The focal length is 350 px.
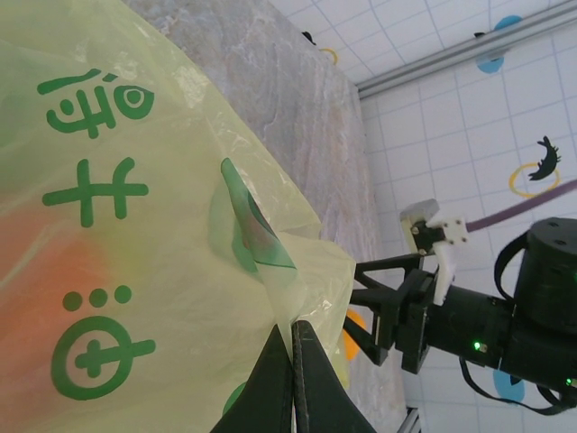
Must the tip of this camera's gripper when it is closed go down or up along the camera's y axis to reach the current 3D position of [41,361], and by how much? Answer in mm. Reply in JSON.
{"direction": "down", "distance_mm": 35}

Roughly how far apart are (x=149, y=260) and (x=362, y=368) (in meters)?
0.47

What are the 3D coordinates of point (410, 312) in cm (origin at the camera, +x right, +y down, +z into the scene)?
(9.6, 7.4, 27.5)

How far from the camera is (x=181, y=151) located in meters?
0.20

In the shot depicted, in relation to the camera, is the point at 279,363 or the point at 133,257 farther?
the point at 133,257

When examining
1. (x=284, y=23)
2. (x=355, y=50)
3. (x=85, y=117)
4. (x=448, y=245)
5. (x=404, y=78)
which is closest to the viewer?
(x=85, y=117)

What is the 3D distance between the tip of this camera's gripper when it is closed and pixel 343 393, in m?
0.04

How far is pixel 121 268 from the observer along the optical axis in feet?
0.60

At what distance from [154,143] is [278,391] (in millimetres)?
171

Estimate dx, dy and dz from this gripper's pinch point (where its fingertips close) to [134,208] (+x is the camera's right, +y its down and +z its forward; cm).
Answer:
(-8.2, -3.8, 9.1)

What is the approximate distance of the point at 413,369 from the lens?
0.927ft

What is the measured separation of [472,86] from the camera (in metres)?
0.73

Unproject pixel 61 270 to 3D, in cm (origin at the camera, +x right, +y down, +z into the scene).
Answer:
(-11.1, 2.5, 17.1)

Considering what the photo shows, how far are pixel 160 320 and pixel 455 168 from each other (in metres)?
0.71

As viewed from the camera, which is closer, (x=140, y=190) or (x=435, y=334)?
(x=140, y=190)

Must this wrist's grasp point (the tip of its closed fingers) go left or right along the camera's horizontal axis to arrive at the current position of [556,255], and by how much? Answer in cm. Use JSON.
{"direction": "right", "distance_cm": 16.8}

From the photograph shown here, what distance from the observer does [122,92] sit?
0.629ft

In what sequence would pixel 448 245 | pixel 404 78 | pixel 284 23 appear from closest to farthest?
pixel 448 245
pixel 284 23
pixel 404 78

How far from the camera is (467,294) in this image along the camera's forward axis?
0.29 m

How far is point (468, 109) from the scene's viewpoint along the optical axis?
73.2 centimetres

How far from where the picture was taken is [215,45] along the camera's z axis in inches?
15.16

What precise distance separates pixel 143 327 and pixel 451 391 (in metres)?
0.73

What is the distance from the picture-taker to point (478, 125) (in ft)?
2.36

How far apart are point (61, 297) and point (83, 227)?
0.115 ft

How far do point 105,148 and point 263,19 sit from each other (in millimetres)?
390

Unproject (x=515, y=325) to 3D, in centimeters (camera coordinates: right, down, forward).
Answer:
(16.7, 7.9, 25.7)

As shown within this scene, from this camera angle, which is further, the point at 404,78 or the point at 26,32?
the point at 404,78
